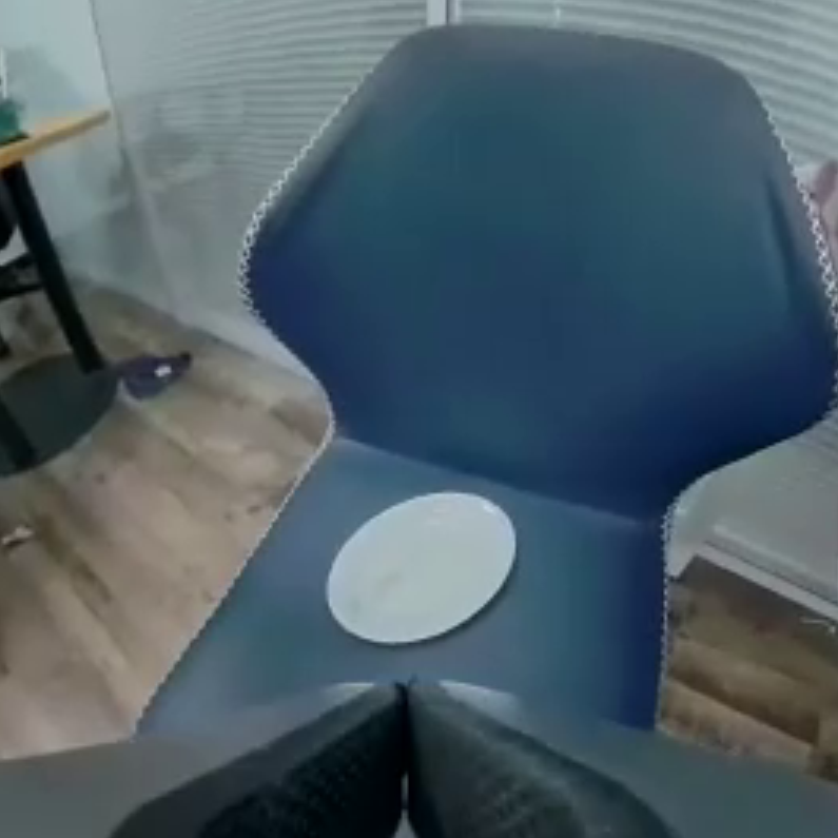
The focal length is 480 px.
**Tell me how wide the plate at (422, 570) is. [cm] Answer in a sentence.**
The plate at (422, 570) is approximately 12.8 cm in width.

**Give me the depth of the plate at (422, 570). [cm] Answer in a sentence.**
The z-distance from the camera to the plate at (422, 570) is 42.9 cm.

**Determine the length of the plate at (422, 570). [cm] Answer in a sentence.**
The maximum extent of the plate at (422, 570) is roughly 18.2 cm.

